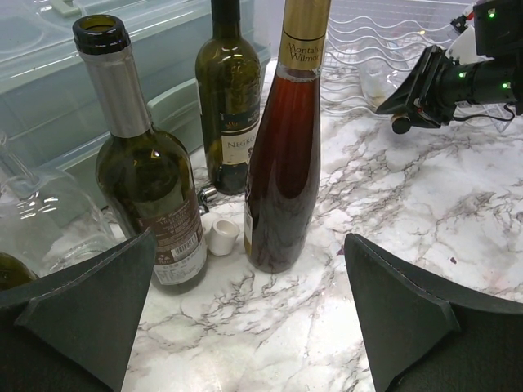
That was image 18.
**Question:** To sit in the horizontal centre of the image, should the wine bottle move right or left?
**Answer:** right

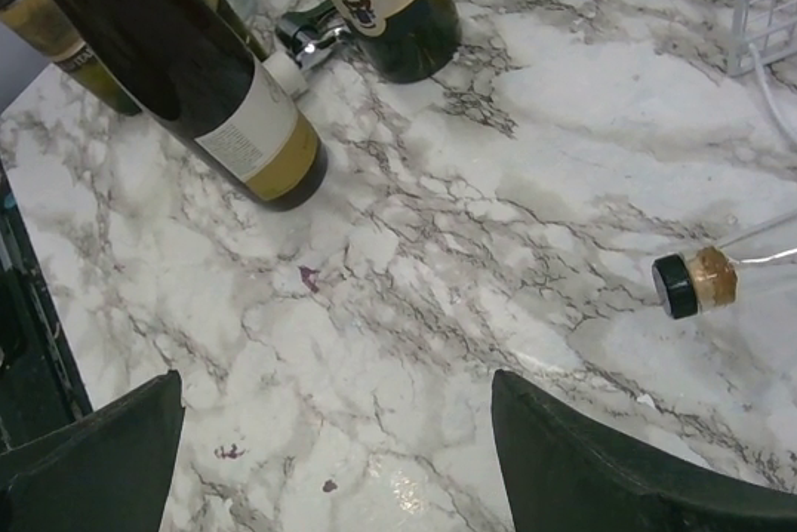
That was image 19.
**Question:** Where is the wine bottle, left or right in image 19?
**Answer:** right

